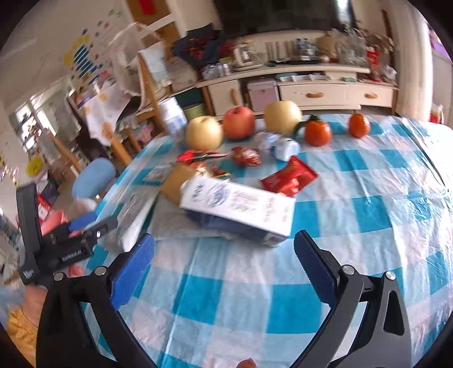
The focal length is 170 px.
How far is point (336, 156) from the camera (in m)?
0.259
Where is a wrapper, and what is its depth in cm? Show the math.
Pixel: (289, 177)
Edge pixels: (280, 169), (298, 191)
Span in the image = √((298 - 280)² + (191 - 169)²) = 28 px
Physical span ≈ 4.0 cm
Depth = focal length · physical span / span in the image = 170 · 4.0 / 28 = 24.3 cm
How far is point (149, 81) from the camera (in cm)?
105.6
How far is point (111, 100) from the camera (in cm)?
106.2
